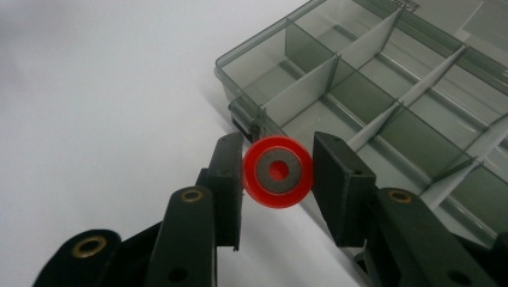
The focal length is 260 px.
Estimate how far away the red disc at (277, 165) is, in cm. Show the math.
Real size ≈ 2.4 cm
Edge pixels: (277, 136), (277, 207)
Size in the image = 207 - 136 = 71 px
Distance = focal length · real size / size in the image = 260 · 2.4 / 71 = 8.8 cm
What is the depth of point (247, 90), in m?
0.208
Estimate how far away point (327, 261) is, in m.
0.153
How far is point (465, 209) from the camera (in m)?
0.158
